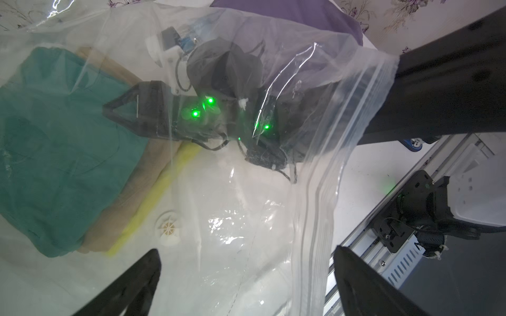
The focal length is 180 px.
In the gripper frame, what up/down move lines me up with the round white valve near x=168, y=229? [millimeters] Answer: Move 172 millimeters down.
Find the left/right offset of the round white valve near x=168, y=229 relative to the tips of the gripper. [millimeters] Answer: Probably 149 millimeters to the left.
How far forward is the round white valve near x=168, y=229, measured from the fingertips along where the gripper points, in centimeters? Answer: About 17.1 centimeters, forward only.
